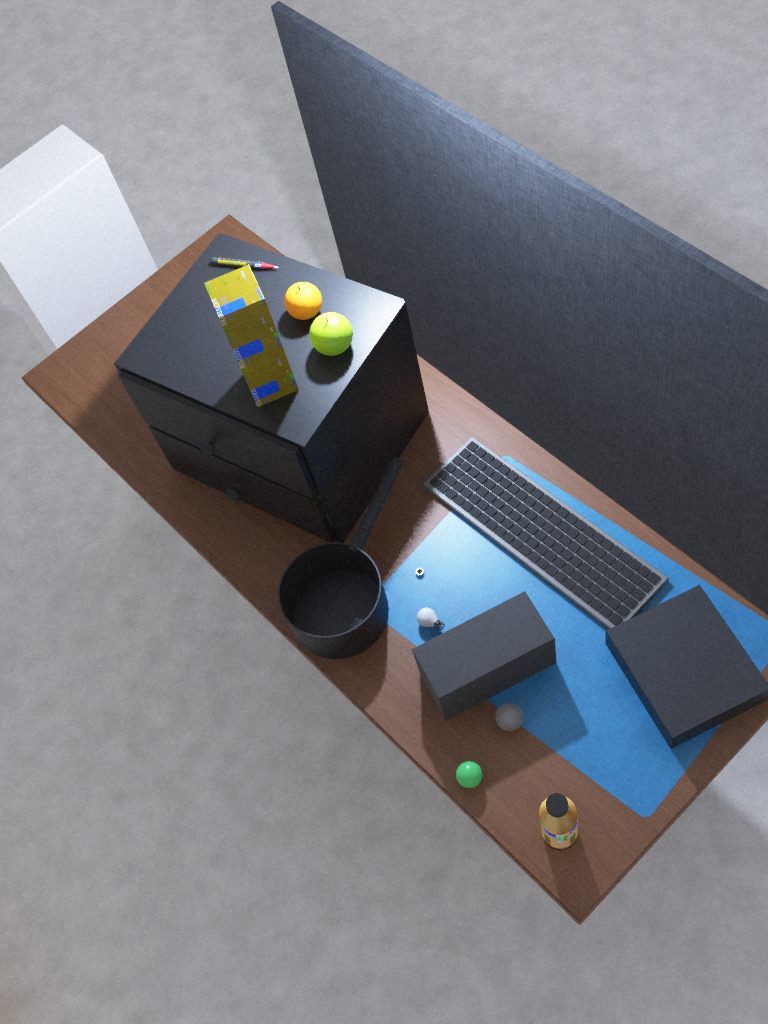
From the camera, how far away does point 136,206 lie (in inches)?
150.83

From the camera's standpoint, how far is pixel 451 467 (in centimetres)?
203.5

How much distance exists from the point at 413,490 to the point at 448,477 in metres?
0.067

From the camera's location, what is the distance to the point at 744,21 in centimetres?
381.5

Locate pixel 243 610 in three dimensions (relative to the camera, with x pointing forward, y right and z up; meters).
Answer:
(3.023, -0.366, -0.257)

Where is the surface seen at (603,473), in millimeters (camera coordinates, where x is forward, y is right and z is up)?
(2531, 479, 84)

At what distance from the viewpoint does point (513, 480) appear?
6.569ft

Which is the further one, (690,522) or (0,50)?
(0,50)

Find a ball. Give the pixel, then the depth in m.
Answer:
(469, 774), 1.737 m

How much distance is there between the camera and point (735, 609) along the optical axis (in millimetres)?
1841

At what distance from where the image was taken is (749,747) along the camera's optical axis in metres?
2.645

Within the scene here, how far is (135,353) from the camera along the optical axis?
189.0 cm

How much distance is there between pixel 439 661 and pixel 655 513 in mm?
887

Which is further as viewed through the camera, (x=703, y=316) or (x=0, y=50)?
(x=0, y=50)

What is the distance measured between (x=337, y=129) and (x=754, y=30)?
208.9 cm

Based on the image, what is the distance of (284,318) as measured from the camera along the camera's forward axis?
6.158 feet

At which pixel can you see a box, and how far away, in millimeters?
[686,666], 1754 millimeters

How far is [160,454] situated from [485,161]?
31.20 inches

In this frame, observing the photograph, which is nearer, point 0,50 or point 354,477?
point 354,477
